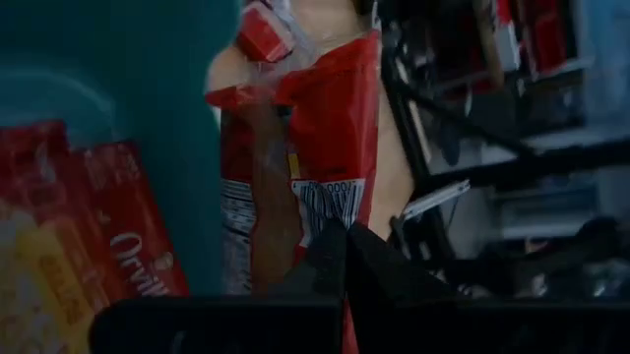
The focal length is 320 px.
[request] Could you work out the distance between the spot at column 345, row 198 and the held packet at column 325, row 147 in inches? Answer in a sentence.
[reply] The spot at column 345, row 198 and the held packet at column 325, row 147 are 0.7 in apart.
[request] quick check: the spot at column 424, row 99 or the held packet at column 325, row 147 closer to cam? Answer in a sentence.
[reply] Out of the spot at column 424, row 99 and the held packet at column 325, row 147, closest to the camera is the held packet at column 325, row 147.
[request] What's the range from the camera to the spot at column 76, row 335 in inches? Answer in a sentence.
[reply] The distance between the lens and the spot at column 76, row 335 is 5.7 in.
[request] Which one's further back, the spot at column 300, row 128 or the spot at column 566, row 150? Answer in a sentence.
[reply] Out of the spot at column 300, row 128 and the spot at column 566, row 150, the one further from the camera is the spot at column 566, row 150.
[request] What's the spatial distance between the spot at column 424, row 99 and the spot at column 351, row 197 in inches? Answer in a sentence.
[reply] A straight line from the spot at column 424, row 99 to the spot at column 351, row 197 would be 23.8 in long.
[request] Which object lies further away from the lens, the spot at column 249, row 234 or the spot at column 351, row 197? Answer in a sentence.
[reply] Checking the spot at column 249, row 234 against the spot at column 351, row 197, the farther from the camera turns out to be the spot at column 249, row 234.
